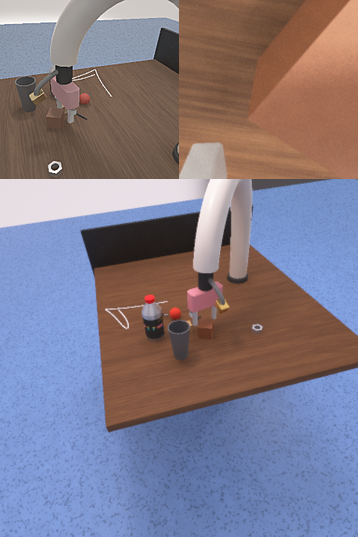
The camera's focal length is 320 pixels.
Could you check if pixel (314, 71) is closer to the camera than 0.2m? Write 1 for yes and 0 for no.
1

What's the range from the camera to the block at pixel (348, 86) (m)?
0.090m

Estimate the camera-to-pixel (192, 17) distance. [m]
0.130m

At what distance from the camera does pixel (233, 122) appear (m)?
0.153m

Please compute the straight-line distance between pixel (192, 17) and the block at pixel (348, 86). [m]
0.073m

